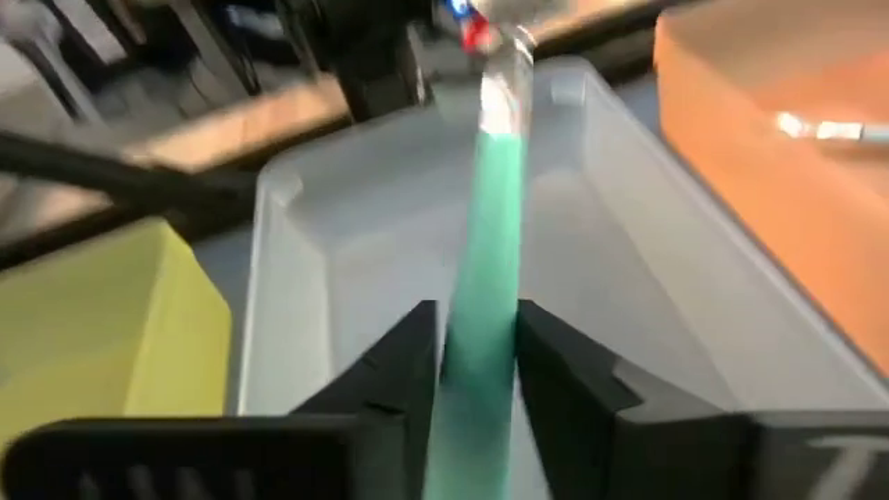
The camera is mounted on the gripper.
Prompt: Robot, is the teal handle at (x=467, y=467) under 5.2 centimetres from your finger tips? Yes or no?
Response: Yes

